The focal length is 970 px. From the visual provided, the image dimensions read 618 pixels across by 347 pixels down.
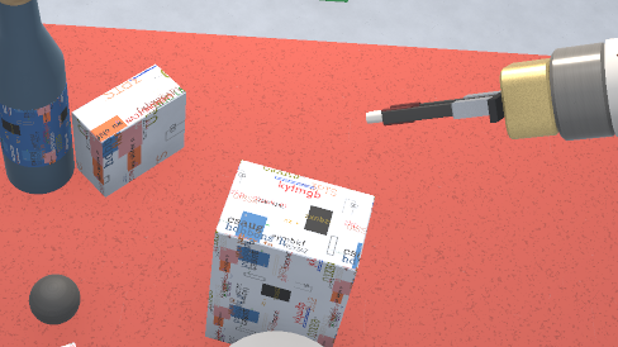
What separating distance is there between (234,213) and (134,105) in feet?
0.64

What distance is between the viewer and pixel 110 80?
942 mm

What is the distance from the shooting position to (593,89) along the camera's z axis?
28.20 inches

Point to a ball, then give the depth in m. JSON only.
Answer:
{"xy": [55, 299], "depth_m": 0.755}

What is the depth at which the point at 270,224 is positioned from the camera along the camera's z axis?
2.226 ft

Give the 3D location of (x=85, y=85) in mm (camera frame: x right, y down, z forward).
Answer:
(-216, -85, 934)

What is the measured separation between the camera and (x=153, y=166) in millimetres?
887

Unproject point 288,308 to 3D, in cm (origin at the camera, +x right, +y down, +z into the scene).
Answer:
(-1.6, 10.0, 72.6)

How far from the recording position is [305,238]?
676mm

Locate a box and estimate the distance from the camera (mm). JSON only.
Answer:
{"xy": [285, 256], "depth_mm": 672}

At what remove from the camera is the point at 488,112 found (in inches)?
29.83

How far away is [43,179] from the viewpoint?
838 millimetres

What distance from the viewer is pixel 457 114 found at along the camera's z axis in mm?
767
